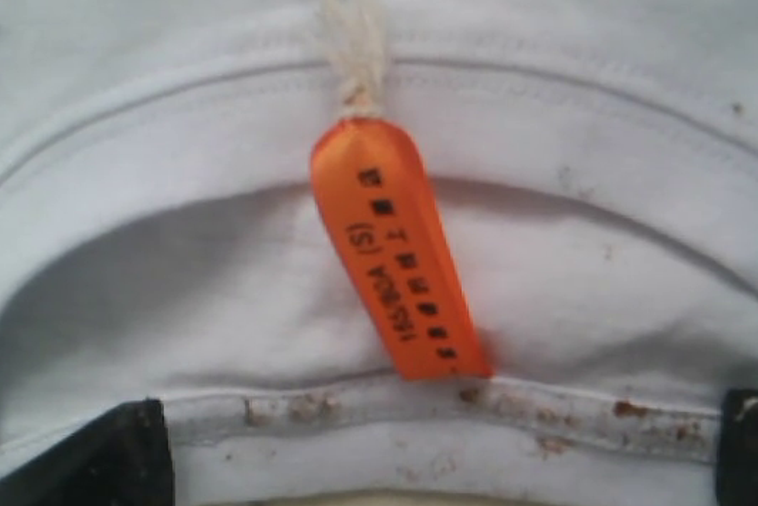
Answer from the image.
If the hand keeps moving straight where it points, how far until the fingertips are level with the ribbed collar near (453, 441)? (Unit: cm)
About 1cm.
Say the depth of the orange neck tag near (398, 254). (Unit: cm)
About 10cm.
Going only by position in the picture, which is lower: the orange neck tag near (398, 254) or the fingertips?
The fingertips.
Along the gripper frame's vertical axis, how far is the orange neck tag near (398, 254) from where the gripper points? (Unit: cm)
4cm up.
